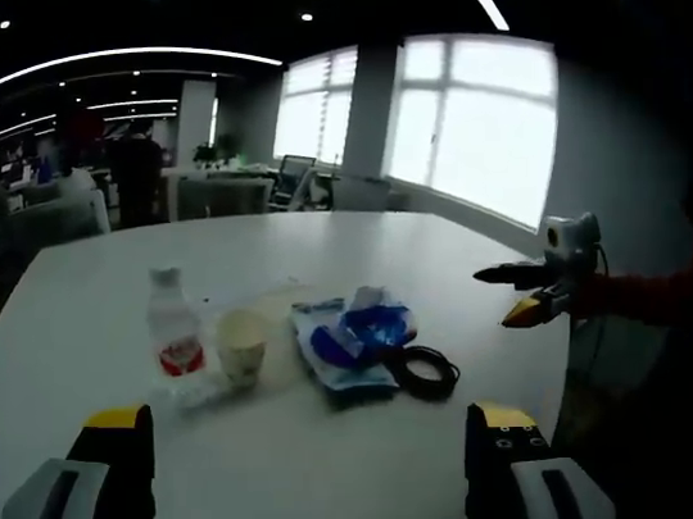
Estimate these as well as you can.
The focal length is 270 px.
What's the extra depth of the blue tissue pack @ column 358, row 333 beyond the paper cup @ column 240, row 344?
9.8 centimetres
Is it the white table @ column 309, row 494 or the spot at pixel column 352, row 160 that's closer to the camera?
the white table @ column 309, row 494
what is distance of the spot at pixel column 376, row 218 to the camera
109.6 centimetres
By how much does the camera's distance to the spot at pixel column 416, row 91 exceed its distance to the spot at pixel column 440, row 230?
128.1 centimetres
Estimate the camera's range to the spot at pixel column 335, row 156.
338.5 centimetres
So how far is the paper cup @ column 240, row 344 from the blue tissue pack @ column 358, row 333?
16.7 centimetres
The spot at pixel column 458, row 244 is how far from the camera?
95.1 centimetres
